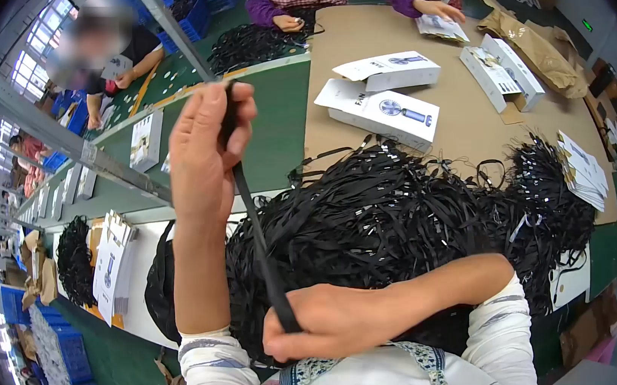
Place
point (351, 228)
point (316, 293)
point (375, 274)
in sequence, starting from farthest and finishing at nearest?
1. point (351, 228)
2. point (375, 274)
3. point (316, 293)

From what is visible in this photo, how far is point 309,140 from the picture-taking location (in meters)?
0.501

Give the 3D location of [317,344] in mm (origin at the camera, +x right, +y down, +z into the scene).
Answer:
(6, 110, 143)

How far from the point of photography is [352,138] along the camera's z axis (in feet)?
1.566

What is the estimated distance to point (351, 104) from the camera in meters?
0.452

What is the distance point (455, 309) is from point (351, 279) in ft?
0.656

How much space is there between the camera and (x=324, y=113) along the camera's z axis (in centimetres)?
50.9

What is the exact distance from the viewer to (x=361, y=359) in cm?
24.2

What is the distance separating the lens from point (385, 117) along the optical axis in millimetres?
427

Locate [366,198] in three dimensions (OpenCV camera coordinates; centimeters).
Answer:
(10.0, 0.9, 39.8)

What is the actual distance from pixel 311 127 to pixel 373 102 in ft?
0.487

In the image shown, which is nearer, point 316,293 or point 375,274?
point 316,293

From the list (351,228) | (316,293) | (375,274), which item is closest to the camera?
(316,293)

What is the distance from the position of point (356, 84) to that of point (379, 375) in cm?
53.5

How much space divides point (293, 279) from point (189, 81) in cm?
84.1

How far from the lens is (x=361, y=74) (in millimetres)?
412

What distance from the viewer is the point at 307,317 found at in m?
0.150

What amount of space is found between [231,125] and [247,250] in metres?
0.285

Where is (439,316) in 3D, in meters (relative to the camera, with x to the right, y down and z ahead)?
(0.216, 0.202, 0.300)

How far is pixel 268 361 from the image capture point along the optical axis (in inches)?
15.02

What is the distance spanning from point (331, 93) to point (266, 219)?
11.62 inches

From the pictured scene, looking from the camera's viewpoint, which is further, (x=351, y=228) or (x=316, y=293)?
(x=351, y=228)
